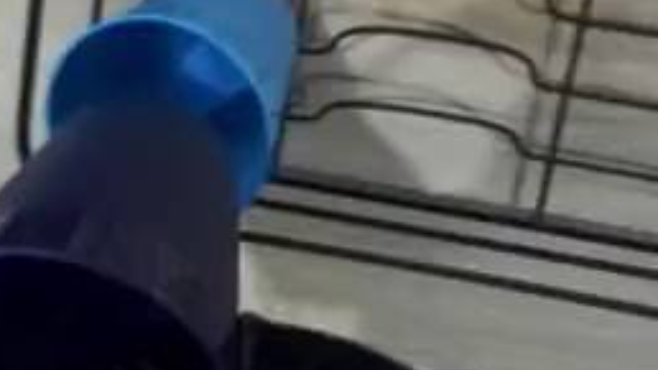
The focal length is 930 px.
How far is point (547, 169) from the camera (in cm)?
38.3
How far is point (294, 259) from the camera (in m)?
0.410
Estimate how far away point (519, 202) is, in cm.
38.9
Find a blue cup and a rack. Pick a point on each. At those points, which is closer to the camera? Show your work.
Blue cup: at (154, 47), depth ~ 33.2 cm
Rack: at (654, 111), depth ~ 37.5 cm
Compare the depths: 33.2 < 37.5
Closer to the camera: blue cup
